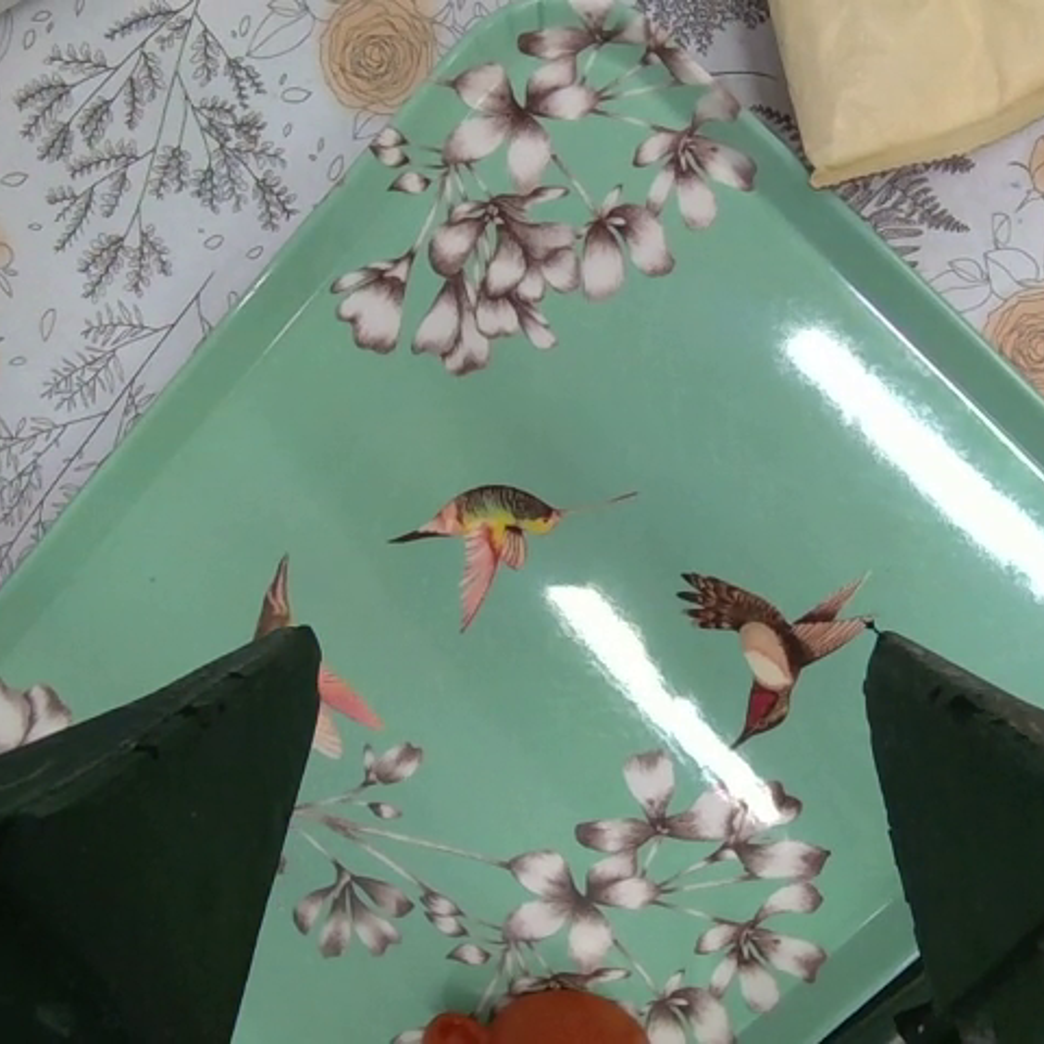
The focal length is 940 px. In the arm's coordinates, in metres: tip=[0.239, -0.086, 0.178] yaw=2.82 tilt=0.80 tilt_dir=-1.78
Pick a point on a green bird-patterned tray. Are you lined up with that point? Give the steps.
Green bird-patterned tray: pixel (623, 444)
Where the gripper would land if it went straight down: (645, 550)
Error right in the image ≈ -0.008 m
Error up in the image ≈ 0.035 m
Image right, in the arm's axes = (cos(yaw), sin(yaw)) = (cos(2.82), sin(2.82)) = (-0.949, 0.316)
Image up, in the arm's axes = (-sin(yaw), cos(yaw)) = (-0.316, -0.949)
Move = error right × image right + error up × image up = -0.008 × (-0.949, 0.316) + 0.035 × (-0.316, -0.949) = (-0.003, -0.036) m
Goal = tip + move = (0.239, -0.086) + (-0.003, -0.036) = (0.236, -0.122) m
Length of the move = √((-0.003)² + (-0.036)²) = 0.036 m
Lined up (within 0.02 m)? 0.036 ≥ 0.02, so no
